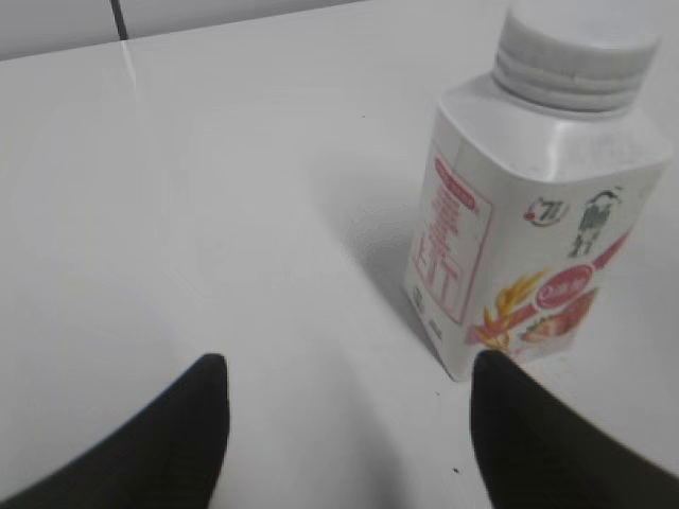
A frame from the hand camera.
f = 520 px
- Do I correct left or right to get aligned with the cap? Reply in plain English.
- To bring the tool in line with the cap, nudge it right.
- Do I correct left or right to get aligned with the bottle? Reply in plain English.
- To bring the tool in line with the bottle, nudge it right.
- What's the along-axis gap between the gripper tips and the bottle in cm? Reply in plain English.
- The forward offset of the bottle from the gripper's fingertips along the gripper's pointing direction is 1.7 cm.
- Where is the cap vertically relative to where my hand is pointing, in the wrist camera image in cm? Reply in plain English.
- In the gripper frame, the cap's up/down displacement from the approach line is 6.9 cm up.
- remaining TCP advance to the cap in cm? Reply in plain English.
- Ignoring sideways offset, the cap is ahead of the fingertips along the approach axis by 1.9 cm.
